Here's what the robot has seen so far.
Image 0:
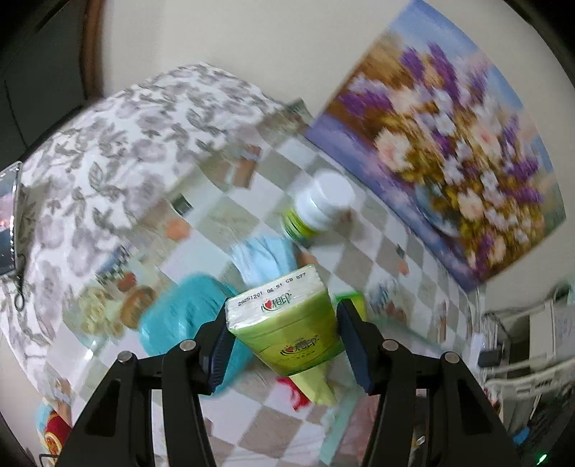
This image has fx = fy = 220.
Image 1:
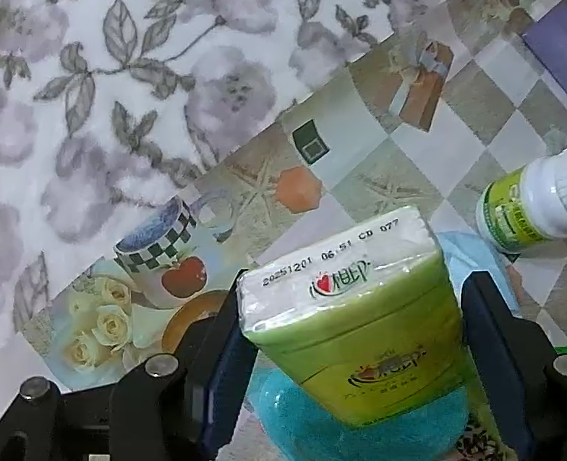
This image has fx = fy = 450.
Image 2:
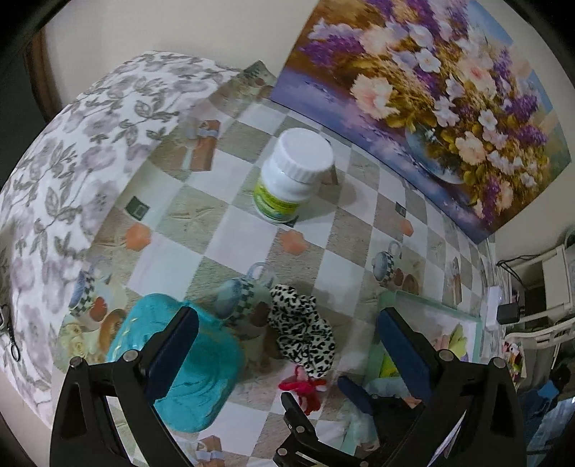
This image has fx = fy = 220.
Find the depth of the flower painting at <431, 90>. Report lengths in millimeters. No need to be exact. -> Approximately 225 mm.
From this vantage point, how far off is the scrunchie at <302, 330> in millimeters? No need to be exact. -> Approximately 197 mm.
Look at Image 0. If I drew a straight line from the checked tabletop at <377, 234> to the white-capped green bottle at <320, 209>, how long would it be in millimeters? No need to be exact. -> Approximately 197 mm.
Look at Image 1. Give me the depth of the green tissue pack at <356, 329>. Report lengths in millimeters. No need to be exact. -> Approximately 94 mm.
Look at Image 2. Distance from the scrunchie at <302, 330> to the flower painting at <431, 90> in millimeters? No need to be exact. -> Approximately 393 mm.
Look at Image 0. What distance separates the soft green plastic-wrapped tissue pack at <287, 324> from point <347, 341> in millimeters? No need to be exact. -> Approximately 31 mm.
